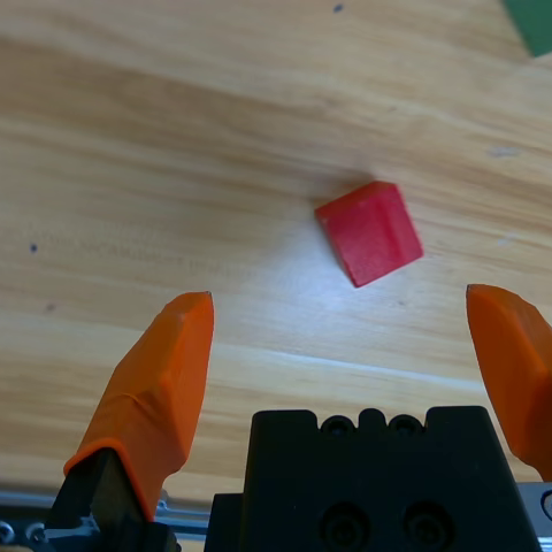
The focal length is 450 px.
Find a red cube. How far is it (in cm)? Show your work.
Position in the image: (368, 227)
Endpoints: (334, 250), (407, 213)
Size in pixels = √((407 − 334)² + (250 − 213)²) = 82 px
Physical size ≈ 4.1 cm
Distance from the camera = focal length × physical size ÷ size in pixels = 450 × 4.1 ÷ 82 = 22.5 cm
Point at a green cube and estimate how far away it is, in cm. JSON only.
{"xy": [550, 25], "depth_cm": 22.5}
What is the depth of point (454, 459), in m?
0.071
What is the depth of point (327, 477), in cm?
6.9
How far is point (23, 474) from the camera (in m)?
0.275
